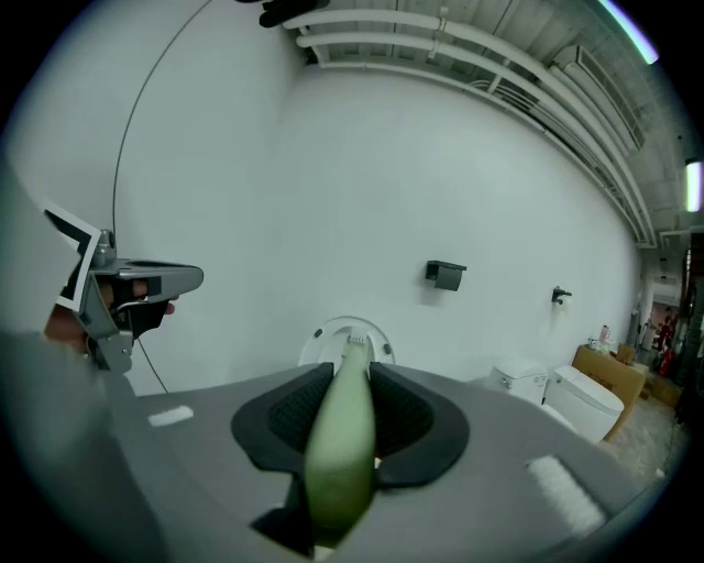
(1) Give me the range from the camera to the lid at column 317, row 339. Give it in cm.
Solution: Around 58.7 cm
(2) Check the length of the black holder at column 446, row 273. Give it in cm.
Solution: Around 18.6 cm
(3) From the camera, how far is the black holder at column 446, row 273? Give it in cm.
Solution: Around 72.4 cm
